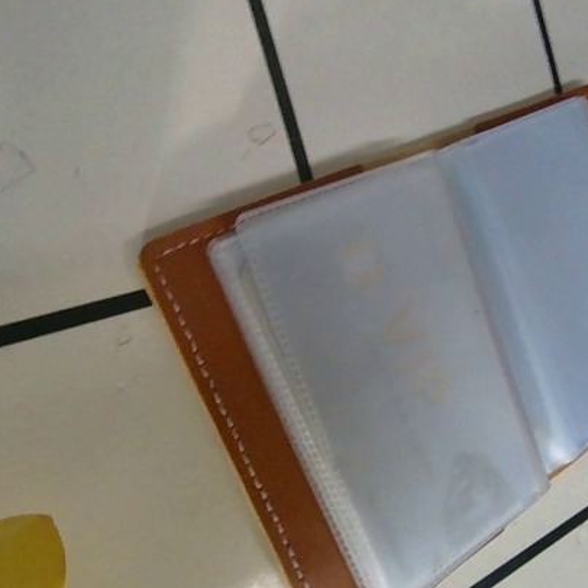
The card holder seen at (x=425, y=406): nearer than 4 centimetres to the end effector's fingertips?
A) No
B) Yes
A)

